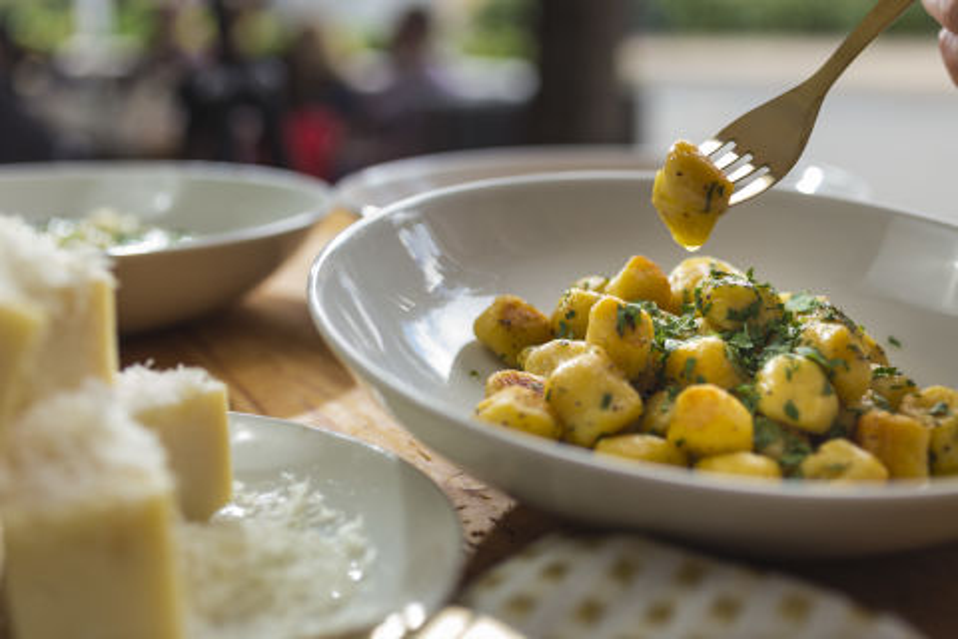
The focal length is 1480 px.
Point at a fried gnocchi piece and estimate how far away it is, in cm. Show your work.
Location: (689, 194)
Edge pixels: (683, 140), (695, 246)
Span in the image = sqrt((695 - 683)**2 + (246 - 140)**2) = 107 px
Real span ~ 3.5 cm
Depth = focal length * real span / span in the image = 1480 * 3.5 / 107 = 48.4 cm
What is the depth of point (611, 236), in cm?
56.6
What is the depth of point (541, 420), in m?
0.416
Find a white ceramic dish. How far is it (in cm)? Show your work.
Location: (537, 162)
Edge pixels: (338, 182), (861, 178)
Span in the image = sqrt((861 - 338)**2 + (182 - 178)**2) = 523 px
Real span ~ 25.8 cm
Depth = focal length * real span / span in the image = 1480 * 25.8 / 523 = 73.0 cm
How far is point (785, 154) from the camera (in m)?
0.515
